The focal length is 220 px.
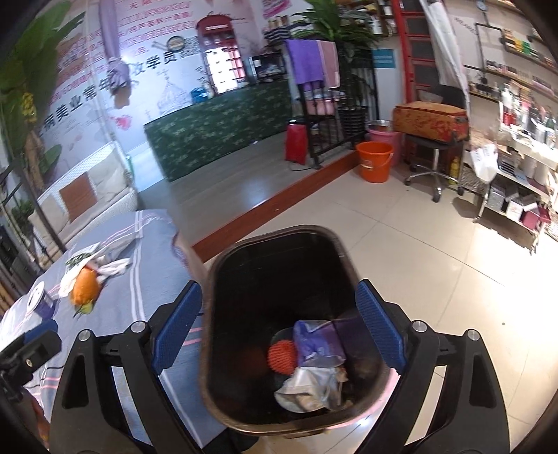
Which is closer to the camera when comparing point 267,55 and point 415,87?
point 415,87

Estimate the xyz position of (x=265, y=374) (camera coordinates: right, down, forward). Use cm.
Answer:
(-3.2, 29.7, 35.9)

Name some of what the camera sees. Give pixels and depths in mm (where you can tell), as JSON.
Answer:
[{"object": "box", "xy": [430, 122], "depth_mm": 956}, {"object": "black trash bin", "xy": [279, 241], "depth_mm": 364}, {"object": "white tissue", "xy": [310, 387], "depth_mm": 274}, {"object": "orange bucket", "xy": [376, 160], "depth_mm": 1396}, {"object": "purple cup", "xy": [39, 302]}, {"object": "purple wrapper", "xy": [317, 341], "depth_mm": 409}]

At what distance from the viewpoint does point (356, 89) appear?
1.716 m

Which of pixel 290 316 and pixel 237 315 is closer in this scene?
pixel 237 315

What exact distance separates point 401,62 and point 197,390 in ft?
7.548

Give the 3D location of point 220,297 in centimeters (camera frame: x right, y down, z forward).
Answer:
(-9.1, 10.7, 30.6)

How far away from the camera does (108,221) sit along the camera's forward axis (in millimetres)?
511

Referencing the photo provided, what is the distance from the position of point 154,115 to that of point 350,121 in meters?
2.253

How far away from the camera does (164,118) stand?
6.018ft

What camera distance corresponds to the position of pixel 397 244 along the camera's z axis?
102.2 cm

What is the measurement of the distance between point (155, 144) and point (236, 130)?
3.172ft

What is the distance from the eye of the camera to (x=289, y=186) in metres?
1.455

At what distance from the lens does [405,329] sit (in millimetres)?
67

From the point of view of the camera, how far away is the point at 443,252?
88.7cm

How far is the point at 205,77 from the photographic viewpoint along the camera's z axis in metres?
2.189

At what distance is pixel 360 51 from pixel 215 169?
1.863 m

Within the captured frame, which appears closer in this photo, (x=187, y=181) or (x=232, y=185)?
(x=232, y=185)
